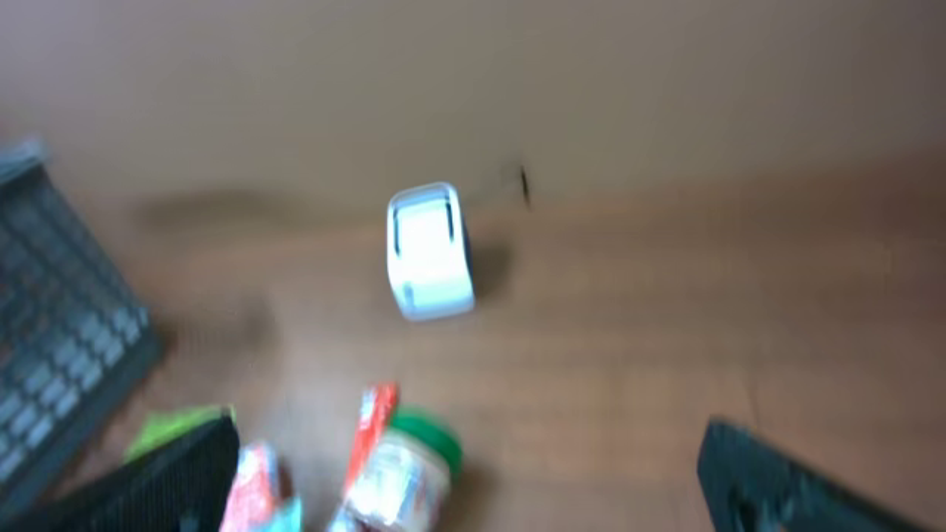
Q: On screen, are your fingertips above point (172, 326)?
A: No.
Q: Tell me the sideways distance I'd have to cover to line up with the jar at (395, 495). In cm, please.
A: 5.1 cm left.
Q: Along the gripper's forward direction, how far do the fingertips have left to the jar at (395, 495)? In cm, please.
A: Close to 15.9 cm.
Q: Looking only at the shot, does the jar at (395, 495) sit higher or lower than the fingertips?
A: The jar at (395, 495) is lower in the shot.
